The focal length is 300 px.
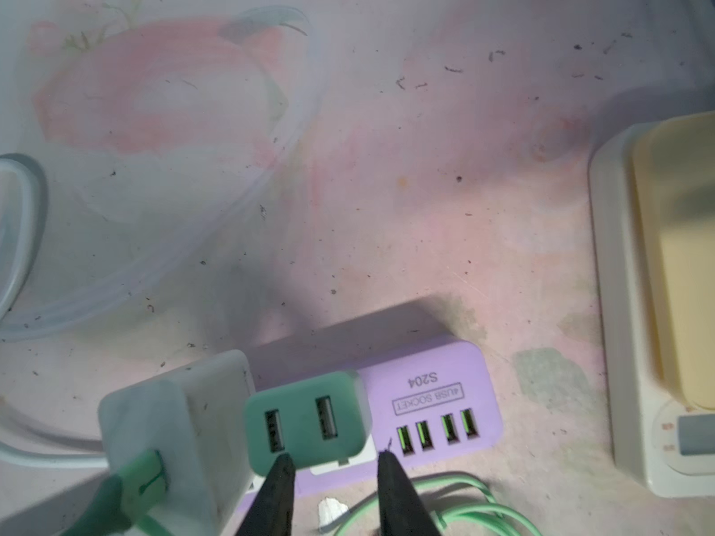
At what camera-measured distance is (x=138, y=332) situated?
174mm

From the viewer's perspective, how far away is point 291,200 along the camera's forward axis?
7.09 inches

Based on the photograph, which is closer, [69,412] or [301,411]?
[301,411]

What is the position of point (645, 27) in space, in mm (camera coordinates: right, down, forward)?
(158, -124, 188)

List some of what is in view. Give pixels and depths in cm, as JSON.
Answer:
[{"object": "green two-port adapter", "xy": [306, 421], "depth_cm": 10.1}, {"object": "white adapter", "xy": [181, 432], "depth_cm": 8.9}]

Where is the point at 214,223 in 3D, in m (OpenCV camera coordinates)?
(-0.088, -0.025, 0.179)

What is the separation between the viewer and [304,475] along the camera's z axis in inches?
5.79

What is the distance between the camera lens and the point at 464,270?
178 mm

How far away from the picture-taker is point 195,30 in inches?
7.35

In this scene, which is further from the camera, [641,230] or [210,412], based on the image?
[641,230]

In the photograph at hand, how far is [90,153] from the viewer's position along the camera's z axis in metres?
0.181

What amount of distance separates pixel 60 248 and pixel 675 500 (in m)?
0.385

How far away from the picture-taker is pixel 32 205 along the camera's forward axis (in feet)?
0.578

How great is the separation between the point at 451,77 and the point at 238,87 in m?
0.127

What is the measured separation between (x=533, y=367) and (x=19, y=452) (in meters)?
0.318

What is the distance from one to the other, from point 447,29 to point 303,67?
8.6 cm

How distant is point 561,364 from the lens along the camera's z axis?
175mm

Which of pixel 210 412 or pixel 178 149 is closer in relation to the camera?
pixel 210 412
